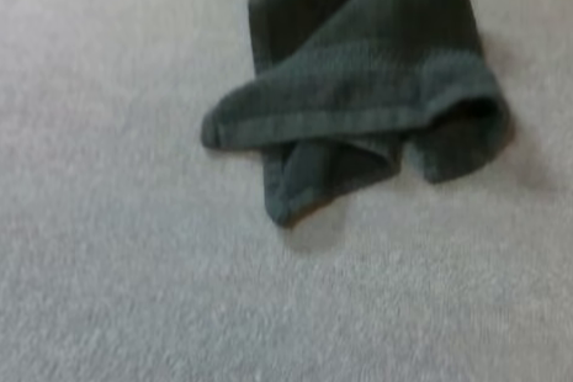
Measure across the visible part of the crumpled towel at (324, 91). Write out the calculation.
True size ≈ 19.7 cm
Opposite edges: (202, 126), (482, 47)
Apparent size = sqrt((482 - 202)^2 + (126 - 47)^2) = 291 px
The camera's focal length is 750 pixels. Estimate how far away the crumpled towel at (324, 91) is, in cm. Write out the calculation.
Distance from the camera = focal length * true size / apparent size = 750 * 19.7 / 291 = 50.8 cm
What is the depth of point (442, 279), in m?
0.450
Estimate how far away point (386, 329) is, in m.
0.434
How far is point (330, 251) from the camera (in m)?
0.459
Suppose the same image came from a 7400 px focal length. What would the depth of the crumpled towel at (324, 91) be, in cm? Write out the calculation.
Distance from the camera = focal length * true size / apparent size = 7400 * 19.7 / 291 = 501.0 cm
